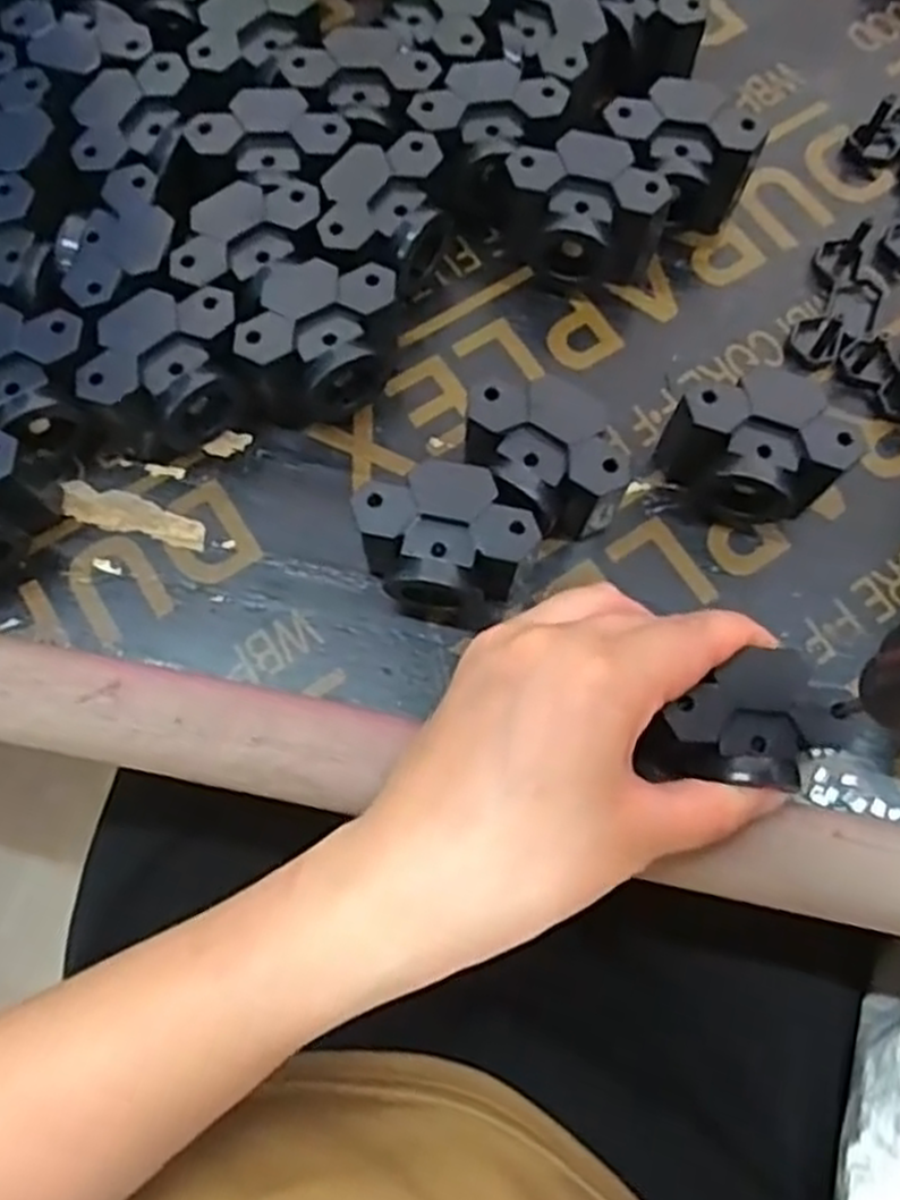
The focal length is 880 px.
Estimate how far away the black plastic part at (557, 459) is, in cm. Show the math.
Edge pixels: (464, 459), (628, 459)
Physical size ≈ 5.5 cm
Apparent size = 628 - 464 = 164 px
Distance from the camera = focal length · physical size / apparent size = 880 · 5.5 / 164 = 29.5 cm
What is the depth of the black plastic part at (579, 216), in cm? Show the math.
Edge pixels: (508, 204), (671, 204)
Physical size ≈ 6.1 cm
Apparent size = 671 - 508 = 163 px
Distance from the camera = focal length · physical size / apparent size = 880 · 6.1 / 163 = 32.9 cm
